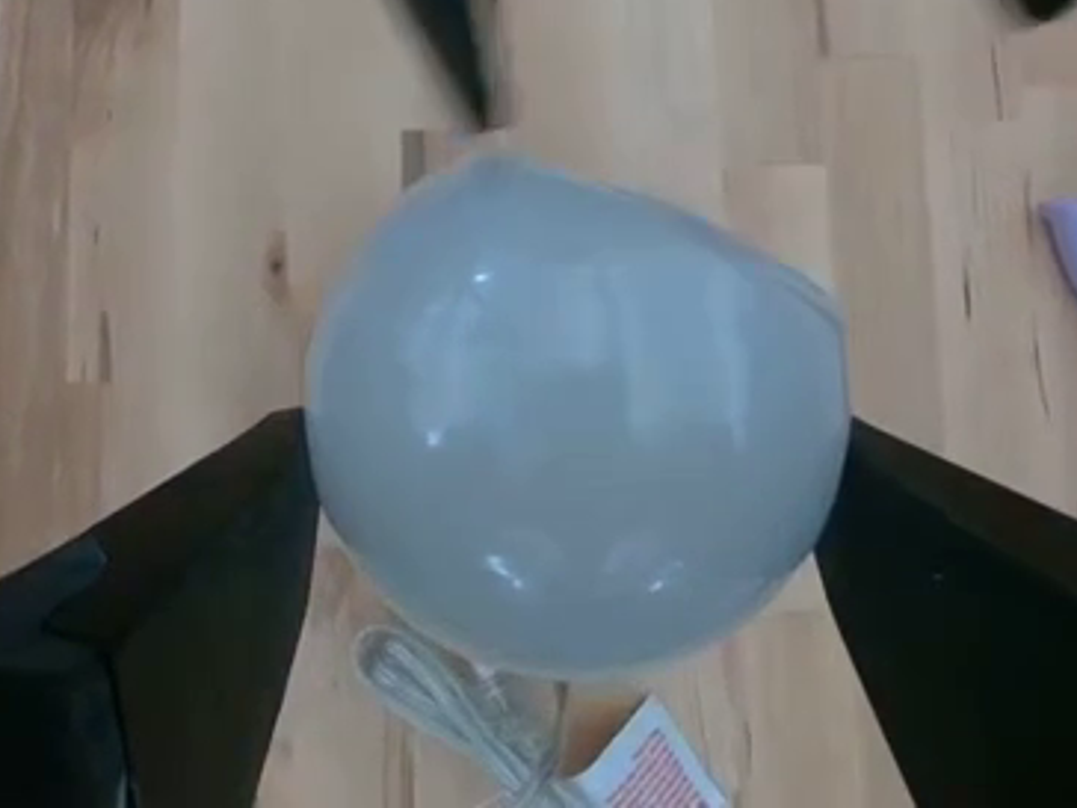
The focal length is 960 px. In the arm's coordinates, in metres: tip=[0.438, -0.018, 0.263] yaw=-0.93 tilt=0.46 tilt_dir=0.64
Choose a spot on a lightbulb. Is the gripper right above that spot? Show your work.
Lightbulb: at (575, 448)
Where the gripper would land: (568, 439)
Gap right in the picture ~ -0.002 m
Gap up in the picture ~ 0.001 m
Picture right, in the arm's axes = (cos(yaw), sin(yaw)) = (cos(-0.93), sin(-0.93)) = (0.598, -0.802)
Picture up, in the arm's axes = (-sin(yaw), cos(yaw)) = (0.802, 0.598)
Move = gap right * picture right + gap up * picture up = -0.002 * (0.598, -0.802) + 0.001 * (0.802, 0.598) = (0.000, 0.002) m
Goal = tip + move = (0.438, -0.018) + (0.000, 0.002) = (0.438, -0.016) m
Distance to move = sqrt(0.000**2 + 0.002**2) = 0.002 m
Lined up (within 0.02 m)? 0.002 < 0.02, so yes
